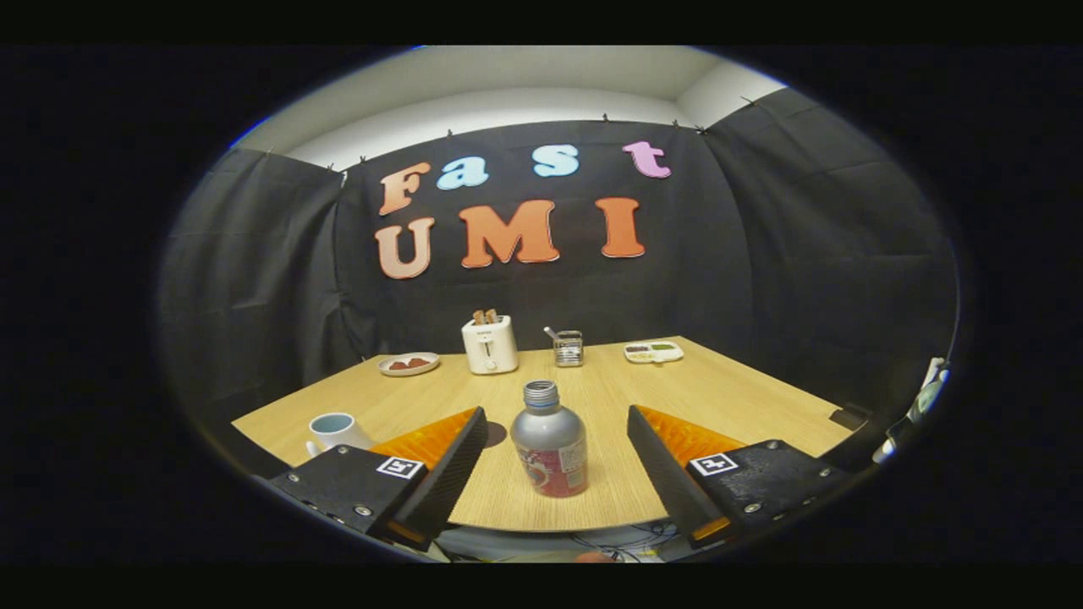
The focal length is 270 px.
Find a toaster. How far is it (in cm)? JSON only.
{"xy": [491, 344], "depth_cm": 69.1}
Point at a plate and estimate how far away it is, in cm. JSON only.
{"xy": [409, 364], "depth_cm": 76.9}
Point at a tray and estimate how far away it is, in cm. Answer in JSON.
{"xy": [653, 352], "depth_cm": 70.5}
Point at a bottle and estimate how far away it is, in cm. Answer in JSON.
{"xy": [550, 440], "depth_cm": 21.6}
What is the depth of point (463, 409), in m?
0.500
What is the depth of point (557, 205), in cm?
91.6
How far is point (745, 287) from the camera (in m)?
0.865
